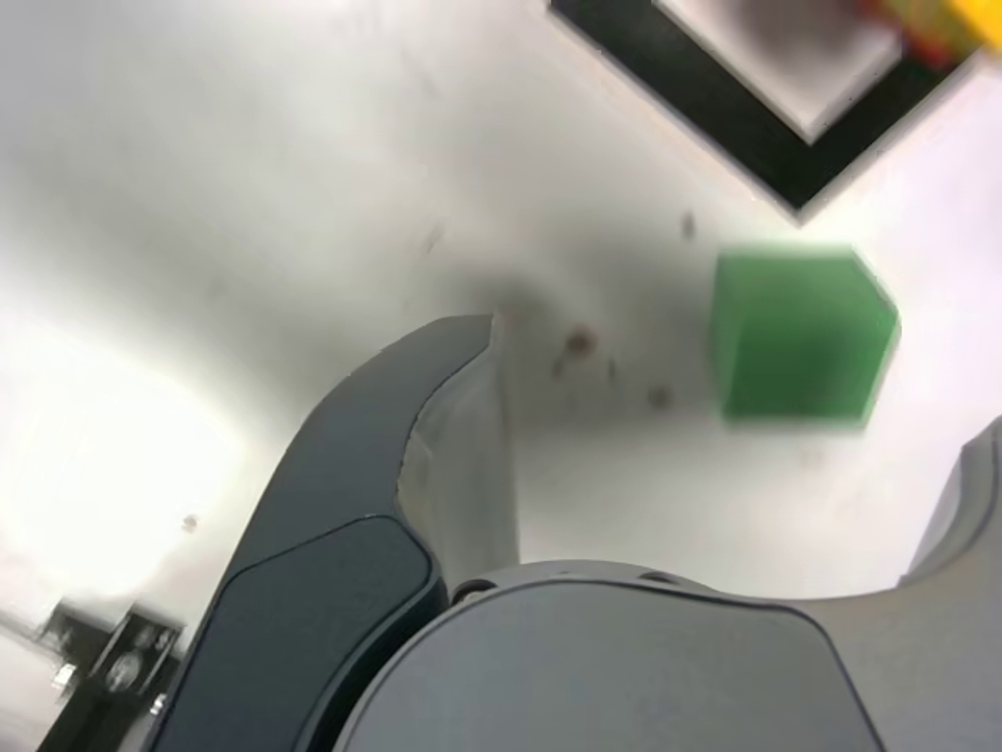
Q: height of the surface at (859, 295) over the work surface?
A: approx. 3.0 cm
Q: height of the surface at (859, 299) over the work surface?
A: approx. 3.2 cm
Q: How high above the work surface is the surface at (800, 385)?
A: approx. 4.1 cm
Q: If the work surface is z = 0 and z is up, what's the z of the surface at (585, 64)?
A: approx. 0.0 cm
